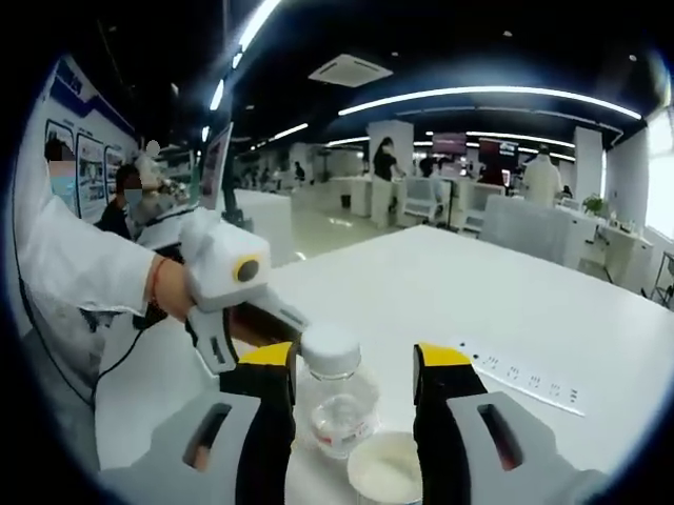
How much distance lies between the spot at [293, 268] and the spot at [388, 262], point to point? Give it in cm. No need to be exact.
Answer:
26 centimetres
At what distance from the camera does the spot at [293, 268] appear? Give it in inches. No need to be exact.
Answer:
23 inches
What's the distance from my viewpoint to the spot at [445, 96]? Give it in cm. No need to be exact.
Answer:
350 centimetres
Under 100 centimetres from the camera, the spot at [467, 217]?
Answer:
no
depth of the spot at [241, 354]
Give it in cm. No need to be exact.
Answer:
29 centimetres
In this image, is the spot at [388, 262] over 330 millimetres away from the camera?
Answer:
yes
